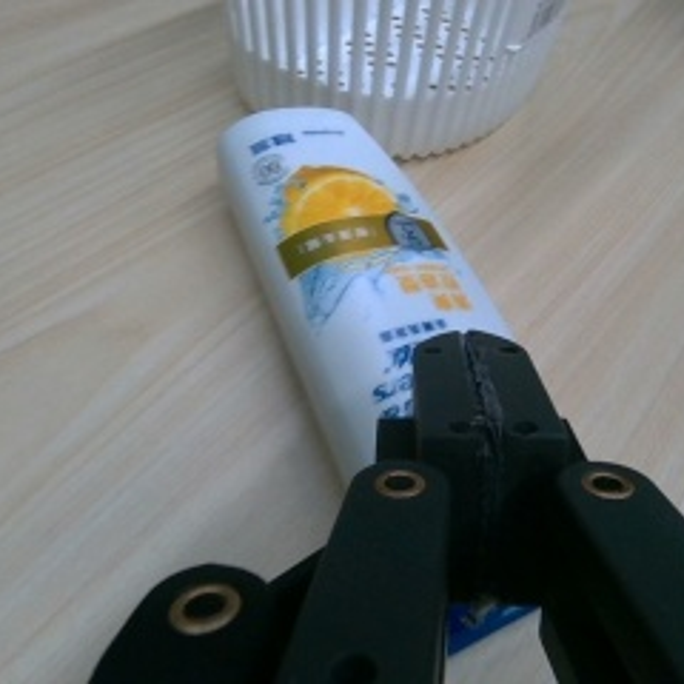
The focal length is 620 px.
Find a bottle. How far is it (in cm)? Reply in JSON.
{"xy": [363, 266], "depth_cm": 16.2}
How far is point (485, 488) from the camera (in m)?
0.078
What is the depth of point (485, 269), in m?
0.221
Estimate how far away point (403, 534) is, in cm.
6.3
